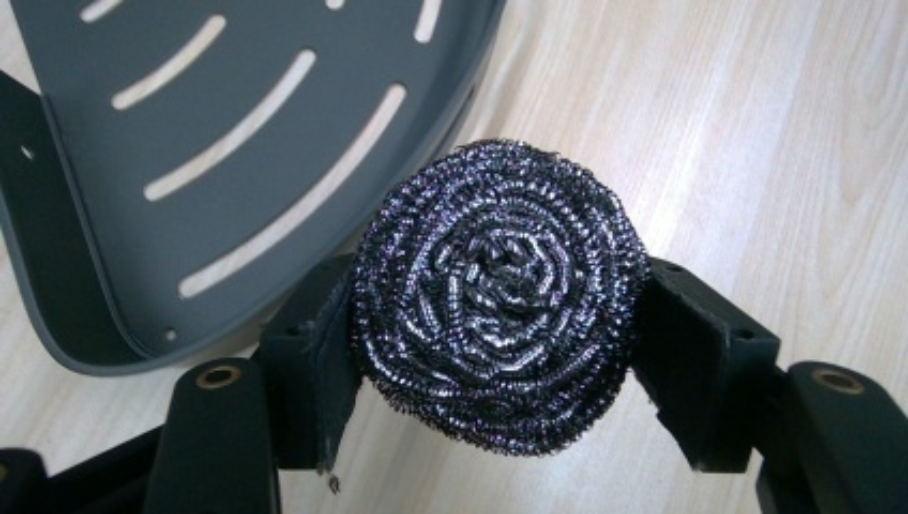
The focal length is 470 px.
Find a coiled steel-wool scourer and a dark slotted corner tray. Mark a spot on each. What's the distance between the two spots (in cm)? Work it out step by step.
Coiled steel-wool scourer: pixel (502, 270), depth ≈ 8.1 cm
Dark slotted corner tray: pixel (112, 249), depth ≈ 17.3 cm
Gap in the image plane ≈ 13.7 cm
Depth gap = 17.3 - 8.1 = 9.2 cm
Total distance = √(gap in the image plane² + depth gap²) = √(13.7² + 9.2²) = 16.5 cm
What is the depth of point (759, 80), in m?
0.206
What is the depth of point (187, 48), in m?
0.189
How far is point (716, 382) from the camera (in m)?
0.070
